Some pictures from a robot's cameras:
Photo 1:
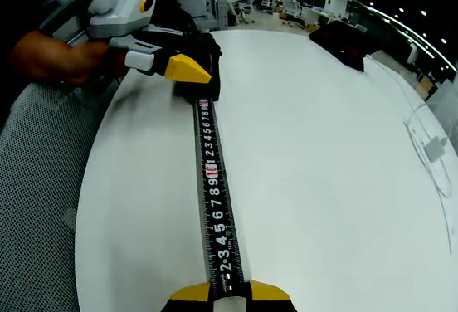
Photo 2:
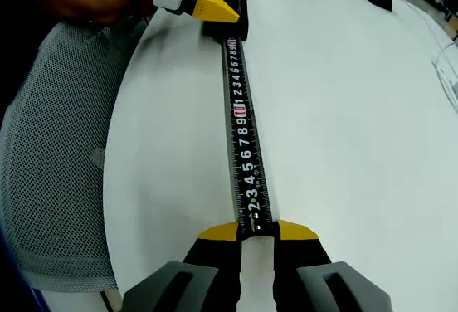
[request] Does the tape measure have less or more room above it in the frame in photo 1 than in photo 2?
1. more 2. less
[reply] 1
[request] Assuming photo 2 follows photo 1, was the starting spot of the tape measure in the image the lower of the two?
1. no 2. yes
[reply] 2
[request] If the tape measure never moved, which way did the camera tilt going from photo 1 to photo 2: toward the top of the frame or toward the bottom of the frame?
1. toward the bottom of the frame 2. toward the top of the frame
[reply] 1
